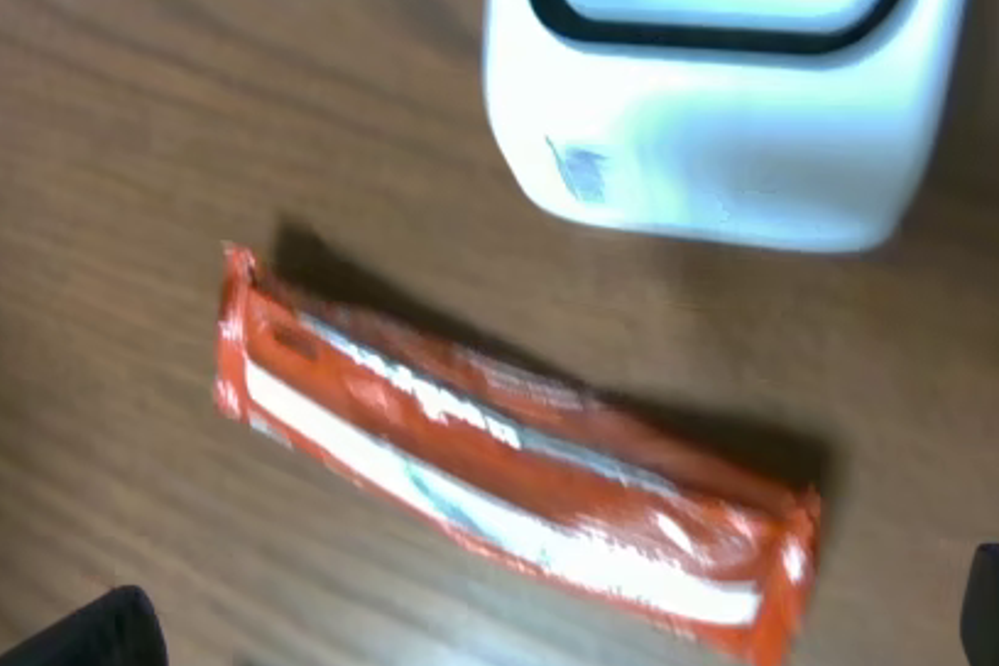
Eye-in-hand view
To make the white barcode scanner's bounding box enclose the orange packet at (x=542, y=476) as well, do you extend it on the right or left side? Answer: Left
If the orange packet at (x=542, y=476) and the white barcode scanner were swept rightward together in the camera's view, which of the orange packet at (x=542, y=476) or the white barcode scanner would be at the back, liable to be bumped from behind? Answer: The orange packet
